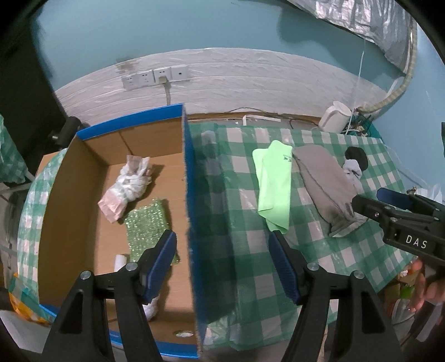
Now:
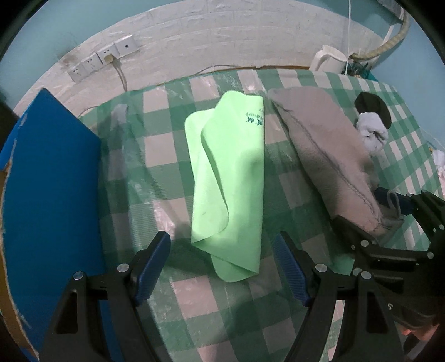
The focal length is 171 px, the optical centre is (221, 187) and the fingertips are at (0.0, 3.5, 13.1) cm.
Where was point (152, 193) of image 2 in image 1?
[238, 184]
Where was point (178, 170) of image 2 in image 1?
[250, 177]
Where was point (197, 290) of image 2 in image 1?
[258, 236]
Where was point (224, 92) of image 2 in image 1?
[272, 140]
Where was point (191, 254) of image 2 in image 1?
[256, 217]
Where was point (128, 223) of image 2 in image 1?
[221, 198]
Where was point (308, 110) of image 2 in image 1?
[313, 159]
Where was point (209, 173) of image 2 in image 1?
[267, 180]
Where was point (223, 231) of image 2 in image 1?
[271, 209]
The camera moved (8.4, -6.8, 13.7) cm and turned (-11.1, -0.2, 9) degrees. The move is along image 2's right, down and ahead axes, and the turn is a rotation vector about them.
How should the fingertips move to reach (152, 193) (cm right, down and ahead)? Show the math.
Match in image 1: (238, 184)
Lens distortion: small
Corrected for the turn = (238, 184) rotated by (11.1, 0.2, -9) degrees = (236, 148)
Disparity in x = 236 - 152 = 84 px
Pixels from centre = 236 - 221 = 15 px
Depth = (focal length × move right - pixels from centre × move ahead) / disparity = (171 × 8.4 - 15 × 13.7) / 84 = (1436.4 - 205.5) / 84 = 1230.9 / 84 = 14.7 cm
Right of the camera ≈ -6.3 cm
Down from the camera ≈ 0.5 cm
From the fingertips = (right, down, depth) - fingertips = (-6.3, 0.5, 14.7) - (0.0, 3.5, 13.1) = (-6.3, -3.0, 1.6) cm
Between the fingers? no
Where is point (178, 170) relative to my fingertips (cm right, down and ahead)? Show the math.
Match in image 1: (250, 177)
Lens distortion: small
Corrected for the turn = (250, 177) rotated by (11.1, 0.2, -9) degrees = (247, 138)
Disparity in x = 247 - 178 = 69 px
Pixels from centre = 247 - 221 = 26 px
Depth = (focal length × move right - pixels from centre × move ahead) / disparity = (171 × 8.4 - 26 × 13.7) / 69 = (1436.4 - 356.2) / 69 = 1080.2 / 69 = 15.7 cm
Right of the camera ≈ -4.1 cm
Down from the camera ≈ -1.6 cm
From the fingertips = (right, down, depth) - fingertips = (-4.1, -1.6, 15.7) - (0.0, 3.5, 13.1) = (-4.1, -5.1, 2.6) cm
Between the fingers? no
